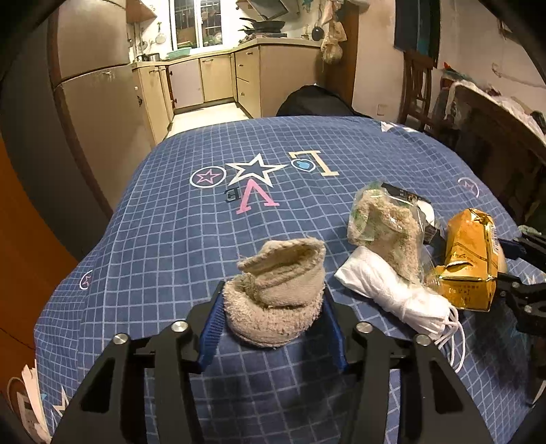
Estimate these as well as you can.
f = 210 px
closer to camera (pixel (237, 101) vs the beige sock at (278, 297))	beige sock at (278, 297)
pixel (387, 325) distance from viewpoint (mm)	110
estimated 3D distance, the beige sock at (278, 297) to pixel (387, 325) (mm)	78
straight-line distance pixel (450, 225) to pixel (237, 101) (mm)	2714
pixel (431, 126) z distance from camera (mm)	1023
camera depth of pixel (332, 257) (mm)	146
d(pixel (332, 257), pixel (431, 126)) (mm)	1594
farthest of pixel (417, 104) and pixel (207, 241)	pixel (417, 104)
